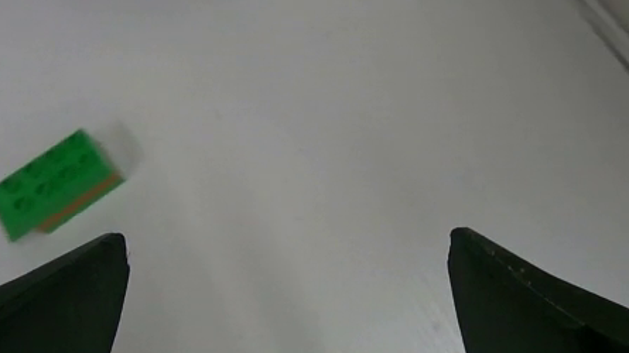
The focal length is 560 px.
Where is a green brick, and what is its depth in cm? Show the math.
Position in the image: (69, 175)
Opposite edges: (2, 221), (103, 155)
Span in the image = sqrt((103 - 2)^2 + (221 - 155)^2) = 121 px
Actual span ≈ 7.5 cm
Depth = focal length * actual span / span in the image = 560 * 7.5 / 121 = 34.7 cm
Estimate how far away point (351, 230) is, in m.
0.369
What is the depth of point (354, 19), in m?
0.419
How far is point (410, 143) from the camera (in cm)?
38.5
